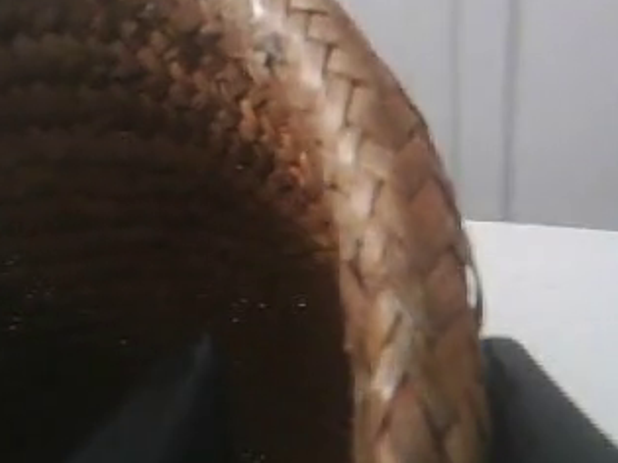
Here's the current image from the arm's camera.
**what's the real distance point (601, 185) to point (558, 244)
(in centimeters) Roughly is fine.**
Around 24 centimeters, point to point.

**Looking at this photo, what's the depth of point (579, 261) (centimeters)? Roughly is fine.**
Approximately 68 centimeters.

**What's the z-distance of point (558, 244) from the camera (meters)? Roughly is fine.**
0.71 meters from the camera.

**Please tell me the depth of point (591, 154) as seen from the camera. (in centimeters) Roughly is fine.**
It's about 90 centimeters away.

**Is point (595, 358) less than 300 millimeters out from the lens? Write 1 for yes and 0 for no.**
0

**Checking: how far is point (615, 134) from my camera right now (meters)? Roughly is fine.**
0.88 meters.

